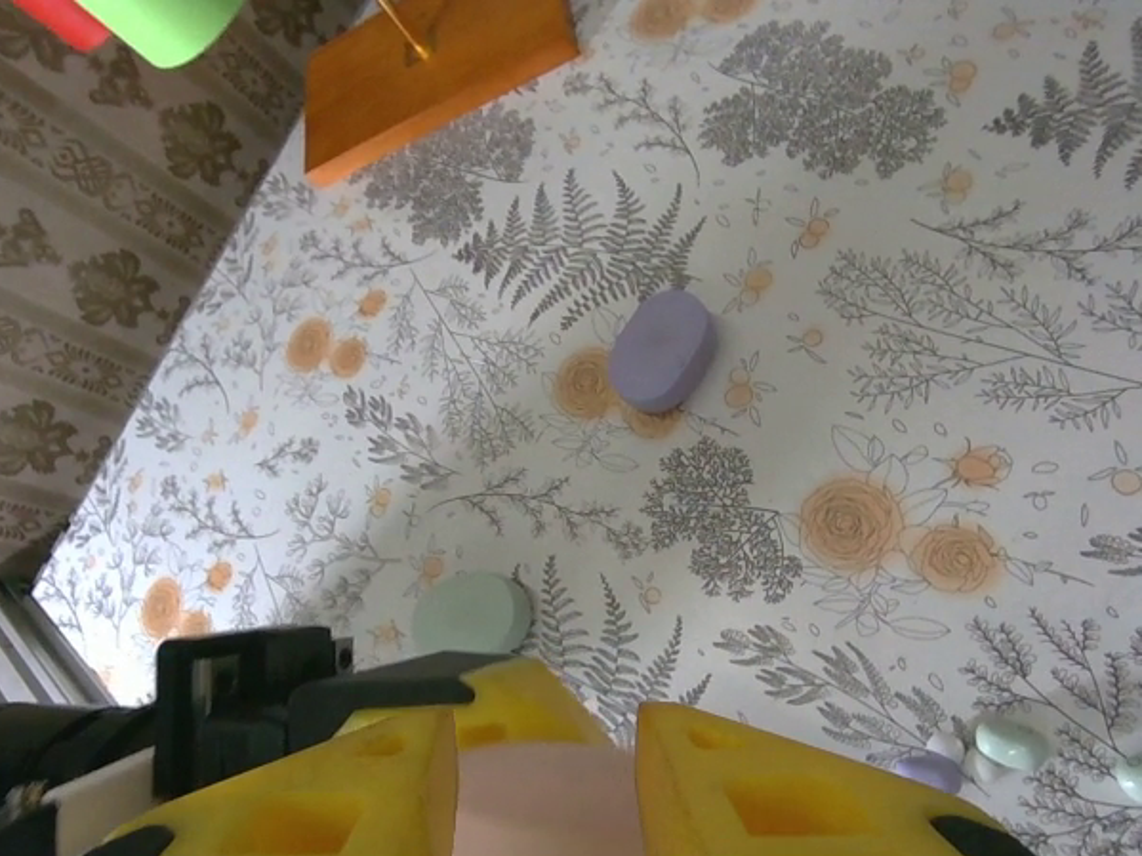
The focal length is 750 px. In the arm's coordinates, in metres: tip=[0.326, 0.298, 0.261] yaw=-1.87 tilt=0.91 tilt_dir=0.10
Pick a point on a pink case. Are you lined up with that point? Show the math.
Pink case: at (550, 839)
Spot straight below the gripper: (822, 742)
Gap right in the image ≈ -0.010 m
Gap up in the image ≈ -0.014 m
Image right, in the arm's axes = (cos(yaw), sin(yaw)) = (cos(-1.87), sin(-1.87)) = (-0.295, -0.956)
Image up, in the arm's axes = (-sin(yaw), cos(yaw)) = (0.956, -0.295)
Move = gap right * image right + gap up * image up = -0.010 * (-0.295, -0.956) + (-0.014) * (0.956, -0.295) = (-0.010, 0.014) m
New position = tip + move = (0.326, 0.298) + (-0.010, 0.014) = (0.316, 0.312) m
Distance to move = sqrt((-0.010)^2 + 0.014^2) = 0.017 m
Lined up (within 0.02 m)? 0.017 < 0.02, so yes
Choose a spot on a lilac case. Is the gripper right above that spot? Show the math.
Lilac case: at (664, 351)
Spot straight below the gripper: (822, 742)
Gap right in the image ≈ -0.041 m
Gap up in the image ≈ 0.174 m
Image right, in the arm's axes = (cos(yaw), sin(yaw)) = (cos(-1.87), sin(-1.87)) = (-0.295, -0.956)
Image up, in the arm's axes = (-sin(yaw), cos(yaw)) = (0.956, -0.295)
Move = gap right * image right + gap up * image up = -0.041 * (-0.295, -0.956) + 0.174 * (0.956, -0.295) = (0.178, -0.012) m
New position = tip + move = (0.326, 0.298) + (0.178, -0.012) = (0.504, 0.286) m
Distance to move = sqrt(0.178^2 + (-0.012)^2) = 0.178 m
Lined up (within 0.02 m)? 0.178 >= 0.02, so no
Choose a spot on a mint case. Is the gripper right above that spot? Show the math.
Mint case: at (471, 614)
Spot straight below the gripper: (822, 742)
Gap right in the image ≈ -0.148 m
Gap up in the image ≈ 0.061 m
Image right, in the arm's axes = (cos(yaw), sin(yaw)) = (cos(-1.87), sin(-1.87)) = (-0.295, -0.956)
Image up, in the arm's axes = (-sin(yaw), cos(yaw)) = (0.956, -0.295)
Move = gap right * image right + gap up * image up = -0.148 * (-0.295, -0.956) + 0.061 * (0.956, -0.295) = (0.102, 0.123) m
New position = tip + move = (0.326, 0.298) + (0.102, 0.123) = (0.428, 0.421) m
Distance to move = sqrt(0.102^2 + 0.123^2) = 0.160 m
Lined up (within 0.02 m)? 0.160 >= 0.02, so no
